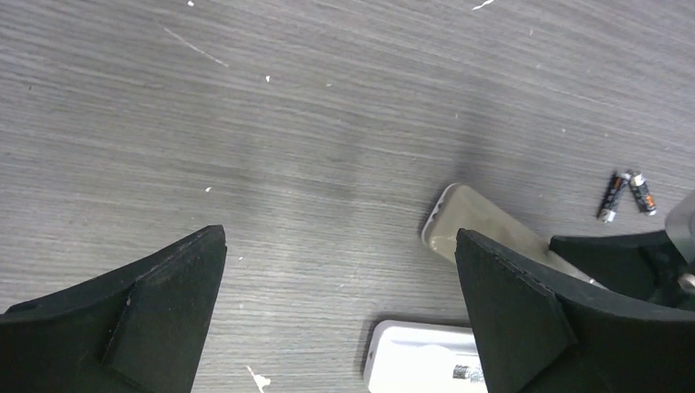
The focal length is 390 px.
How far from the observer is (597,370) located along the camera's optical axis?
0.067m

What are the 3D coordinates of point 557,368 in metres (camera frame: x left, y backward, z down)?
(-0.043, -0.080, 0.035)

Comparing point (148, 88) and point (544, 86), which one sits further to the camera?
point (544, 86)

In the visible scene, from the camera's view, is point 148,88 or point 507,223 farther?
point 507,223

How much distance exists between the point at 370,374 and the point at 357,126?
0.162 m

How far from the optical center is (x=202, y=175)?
224 mm

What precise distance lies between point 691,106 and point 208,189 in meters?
0.405

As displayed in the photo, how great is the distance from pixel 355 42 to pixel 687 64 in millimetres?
301

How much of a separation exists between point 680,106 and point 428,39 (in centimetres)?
25.0

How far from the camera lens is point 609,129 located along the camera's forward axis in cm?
31.5

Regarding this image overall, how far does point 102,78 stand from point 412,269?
0.219m

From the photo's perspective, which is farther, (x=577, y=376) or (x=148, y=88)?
(x=148, y=88)

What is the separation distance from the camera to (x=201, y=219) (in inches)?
8.96

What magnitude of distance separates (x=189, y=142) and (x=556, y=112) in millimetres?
261

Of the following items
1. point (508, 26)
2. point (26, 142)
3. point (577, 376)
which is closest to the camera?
point (577, 376)

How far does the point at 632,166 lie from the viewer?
329 millimetres

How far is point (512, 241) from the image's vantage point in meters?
0.284

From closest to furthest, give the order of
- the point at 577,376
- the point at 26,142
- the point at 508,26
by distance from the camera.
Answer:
the point at 577,376 → the point at 26,142 → the point at 508,26

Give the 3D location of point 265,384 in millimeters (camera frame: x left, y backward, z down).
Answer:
(52, -254, 121)

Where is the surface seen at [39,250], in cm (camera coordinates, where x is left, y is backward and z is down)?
(16.1, -20.4, 2.8)

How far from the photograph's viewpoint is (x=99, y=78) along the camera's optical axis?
202 mm

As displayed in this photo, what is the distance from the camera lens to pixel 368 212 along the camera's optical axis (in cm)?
25.9

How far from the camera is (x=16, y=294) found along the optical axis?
20.4 centimetres
